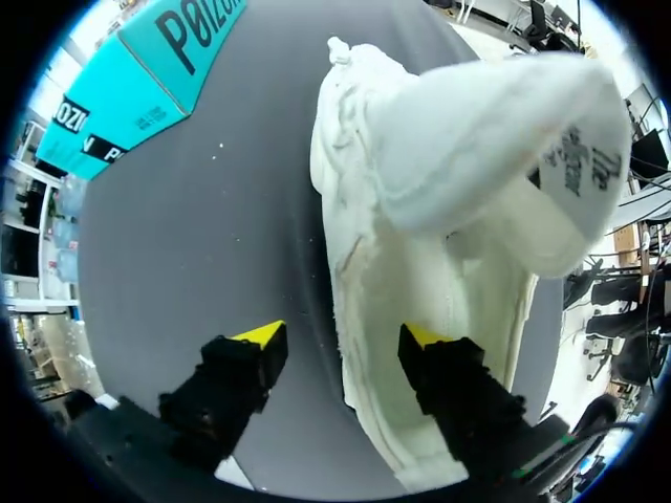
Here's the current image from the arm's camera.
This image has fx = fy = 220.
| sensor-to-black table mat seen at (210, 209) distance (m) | 0.17 |
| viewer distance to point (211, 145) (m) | 0.17 |
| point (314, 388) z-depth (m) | 0.15 |
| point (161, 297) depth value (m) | 0.16 |
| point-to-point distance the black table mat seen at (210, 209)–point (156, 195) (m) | 0.08 |
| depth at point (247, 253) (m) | 0.16 |
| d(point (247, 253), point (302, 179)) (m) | 0.07 |
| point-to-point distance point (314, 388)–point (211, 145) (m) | 0.24 |
